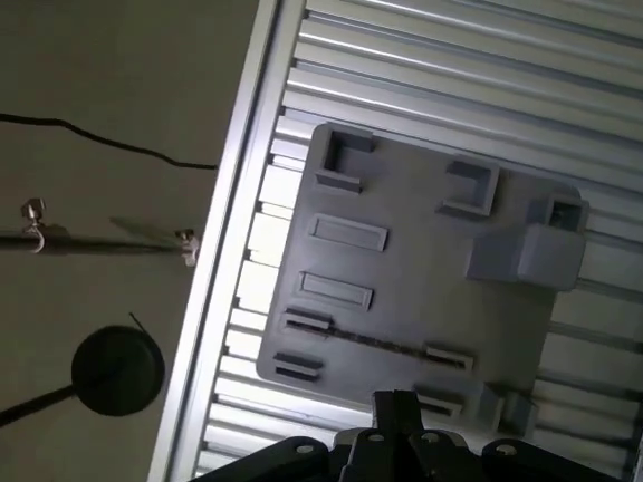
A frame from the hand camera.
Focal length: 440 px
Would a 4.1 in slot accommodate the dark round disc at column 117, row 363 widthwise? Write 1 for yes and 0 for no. 0
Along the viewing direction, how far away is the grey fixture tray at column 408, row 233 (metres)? It's roughly 0.345 m from the lens.
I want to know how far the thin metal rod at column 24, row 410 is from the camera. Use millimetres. It's 829 mm away.
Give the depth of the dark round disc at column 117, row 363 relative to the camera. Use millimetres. Looks like 1136 mm.
